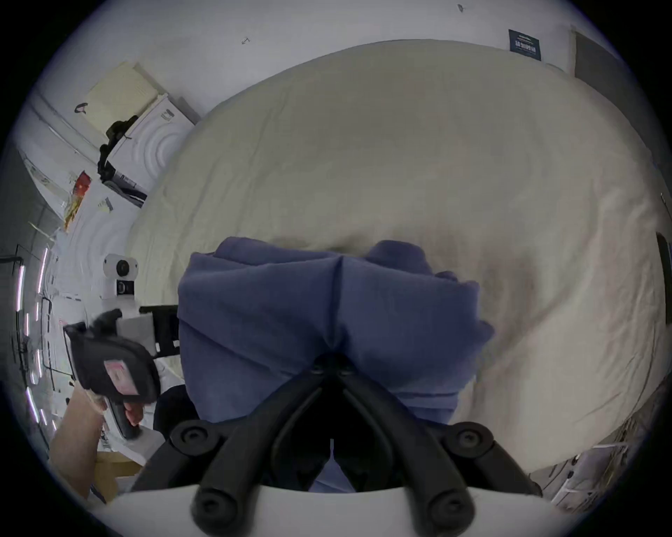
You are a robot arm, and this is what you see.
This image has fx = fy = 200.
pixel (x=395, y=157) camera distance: 0.166 m
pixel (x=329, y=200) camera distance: 0.175 m
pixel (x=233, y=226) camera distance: 0.216 m
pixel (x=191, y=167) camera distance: 0.392 m
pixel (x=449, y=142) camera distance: 0.151 m
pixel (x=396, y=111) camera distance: 0.191 m
